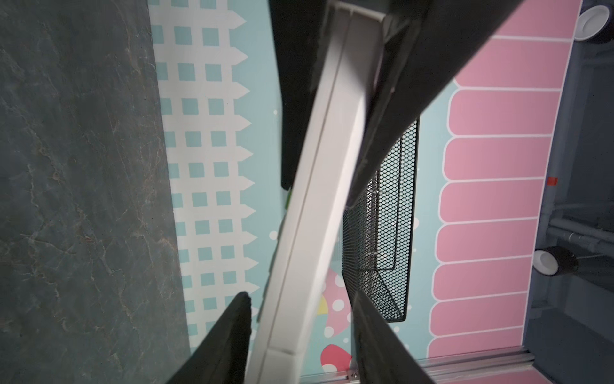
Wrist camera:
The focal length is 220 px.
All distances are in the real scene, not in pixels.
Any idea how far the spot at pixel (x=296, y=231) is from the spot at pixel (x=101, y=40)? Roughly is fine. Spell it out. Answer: thirty-six centimetres
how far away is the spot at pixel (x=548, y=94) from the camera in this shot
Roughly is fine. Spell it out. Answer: fifty-four centimetres
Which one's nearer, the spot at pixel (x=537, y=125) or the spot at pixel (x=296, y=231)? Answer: the spot at pixel (x=296, y=231)
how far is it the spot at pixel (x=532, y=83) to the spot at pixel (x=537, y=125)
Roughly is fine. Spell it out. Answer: ten centimetres
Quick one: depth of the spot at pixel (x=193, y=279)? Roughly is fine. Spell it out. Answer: fifty centimetres
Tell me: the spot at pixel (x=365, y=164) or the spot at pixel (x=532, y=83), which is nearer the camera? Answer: the spot at pixel (x=365, y=164)
